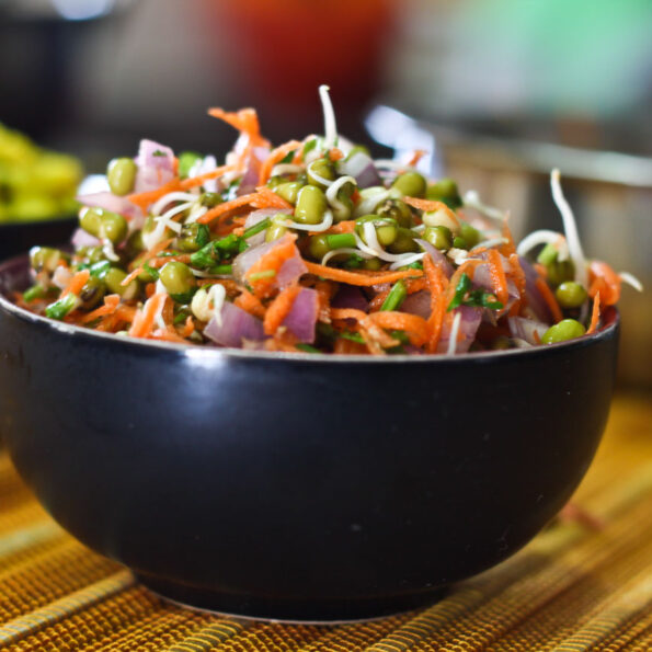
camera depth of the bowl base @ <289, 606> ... 29 cm
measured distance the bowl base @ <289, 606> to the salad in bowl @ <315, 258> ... 7 cm
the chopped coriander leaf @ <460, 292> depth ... 28 cm
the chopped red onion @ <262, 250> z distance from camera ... 29 cm
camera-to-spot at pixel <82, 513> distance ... 29 cm
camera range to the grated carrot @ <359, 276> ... 28 cm
